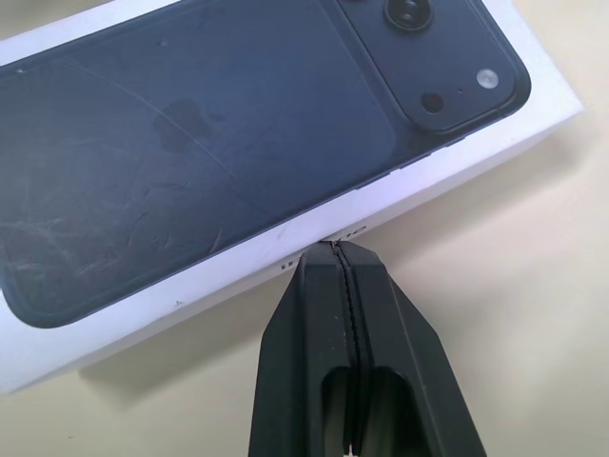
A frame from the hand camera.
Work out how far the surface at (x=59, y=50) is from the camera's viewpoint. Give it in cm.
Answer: 10.0cm
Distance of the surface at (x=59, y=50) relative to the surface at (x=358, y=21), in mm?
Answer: 82mm
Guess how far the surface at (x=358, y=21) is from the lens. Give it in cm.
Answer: 10.3cm
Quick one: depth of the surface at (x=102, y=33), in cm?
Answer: 10.2cm
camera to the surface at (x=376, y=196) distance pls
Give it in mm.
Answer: 94mm
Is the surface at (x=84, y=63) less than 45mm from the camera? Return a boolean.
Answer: false
